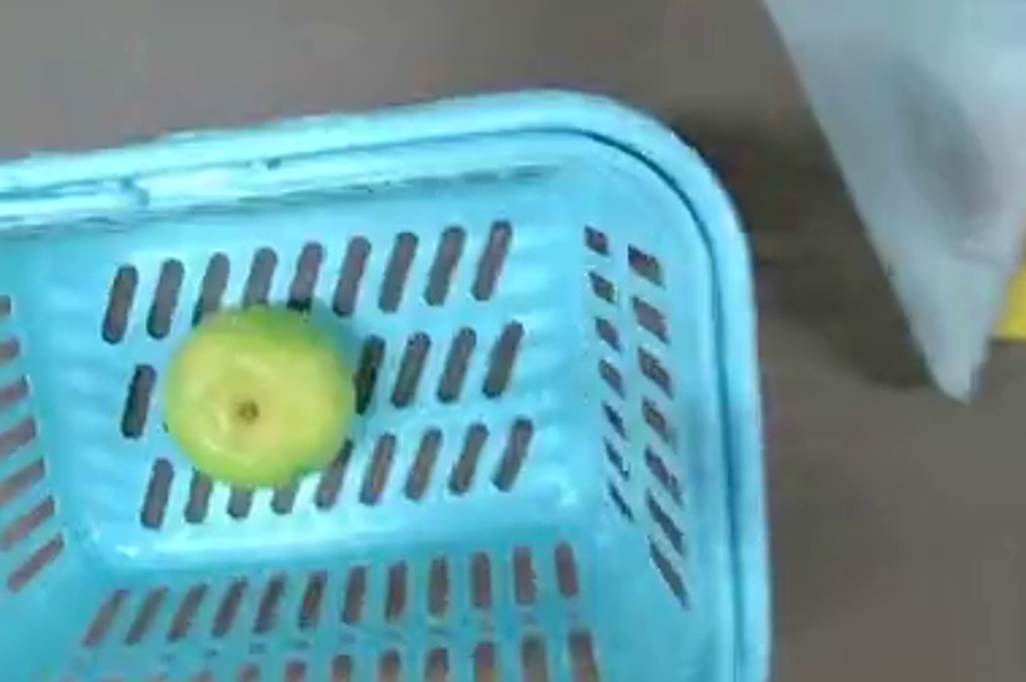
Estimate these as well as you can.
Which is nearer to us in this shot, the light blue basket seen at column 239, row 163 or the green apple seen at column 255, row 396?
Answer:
light blue basket
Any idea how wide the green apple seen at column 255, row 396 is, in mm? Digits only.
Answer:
79
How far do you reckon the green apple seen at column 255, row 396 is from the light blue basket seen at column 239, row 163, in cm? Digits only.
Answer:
15.2
